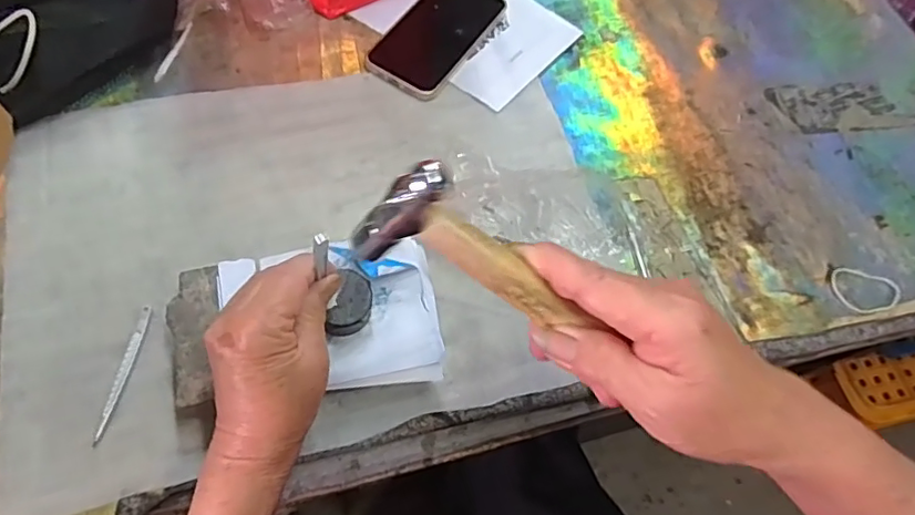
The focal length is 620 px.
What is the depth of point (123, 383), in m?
0.407
